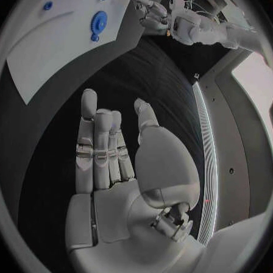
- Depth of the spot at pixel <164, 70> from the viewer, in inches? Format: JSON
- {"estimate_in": 56.2}
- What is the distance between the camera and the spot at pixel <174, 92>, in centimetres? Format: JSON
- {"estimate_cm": 132.0}
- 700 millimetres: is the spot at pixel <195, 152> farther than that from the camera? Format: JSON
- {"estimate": true}
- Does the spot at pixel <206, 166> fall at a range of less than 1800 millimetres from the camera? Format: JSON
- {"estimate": true}
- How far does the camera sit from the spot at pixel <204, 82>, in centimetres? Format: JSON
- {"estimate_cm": 186.5}
